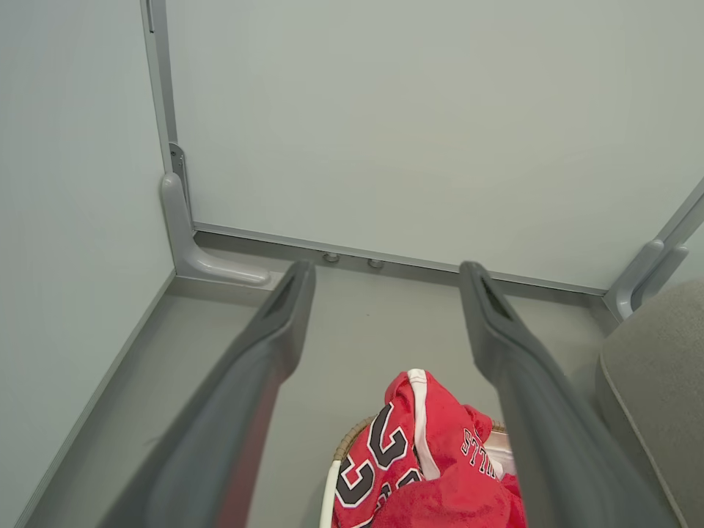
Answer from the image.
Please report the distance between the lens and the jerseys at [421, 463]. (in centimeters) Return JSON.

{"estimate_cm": 36.1}

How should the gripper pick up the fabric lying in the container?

Pinch a raised fold and lift gently.

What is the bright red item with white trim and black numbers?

It looks like a sports jersey.

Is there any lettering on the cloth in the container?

Yes, there is lettering on the cloth.

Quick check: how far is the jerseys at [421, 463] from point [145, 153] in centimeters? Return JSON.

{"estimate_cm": 48.5}

